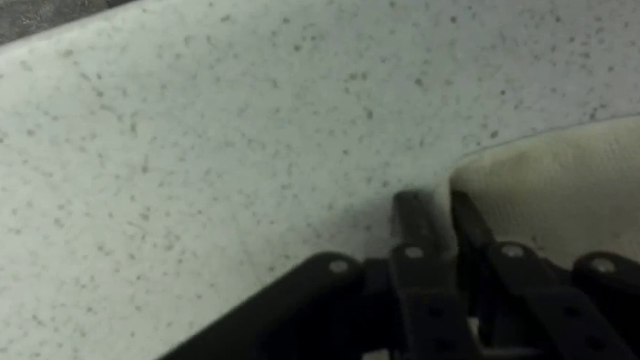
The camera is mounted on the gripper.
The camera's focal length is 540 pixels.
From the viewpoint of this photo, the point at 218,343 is 9.7 cm away.
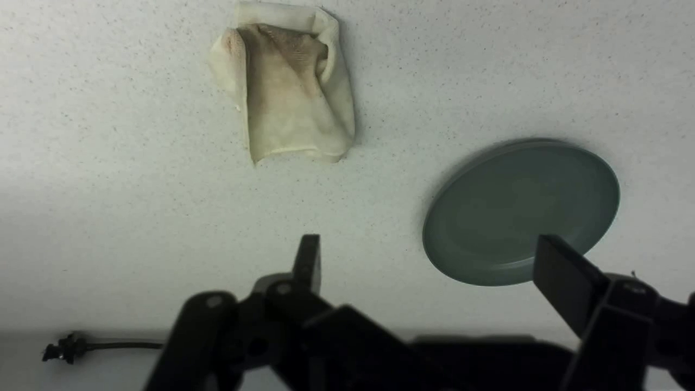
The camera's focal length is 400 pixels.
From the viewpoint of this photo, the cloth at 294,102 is 42.0 cm away.
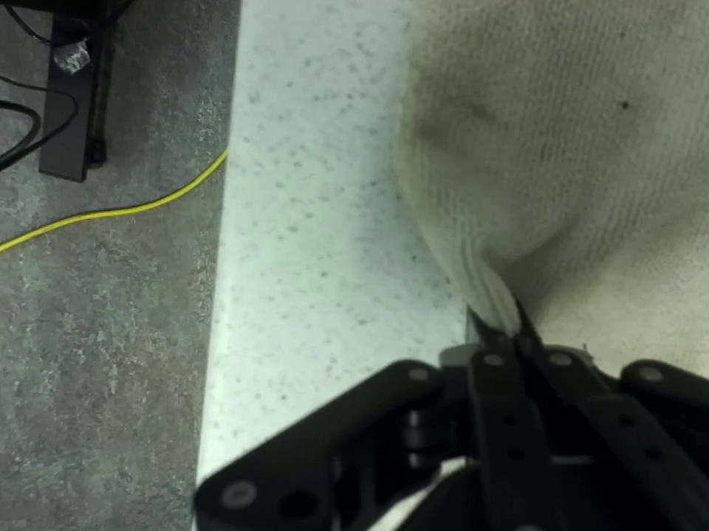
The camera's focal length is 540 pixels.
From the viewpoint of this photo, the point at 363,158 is 15.2 cm away.
